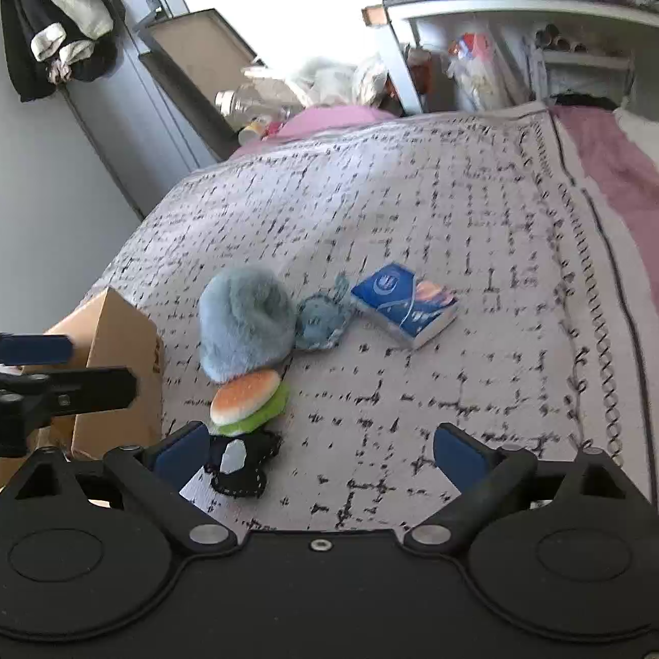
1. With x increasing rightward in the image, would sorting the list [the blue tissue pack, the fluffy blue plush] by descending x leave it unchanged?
yes
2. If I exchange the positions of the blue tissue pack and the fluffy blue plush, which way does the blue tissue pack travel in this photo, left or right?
left
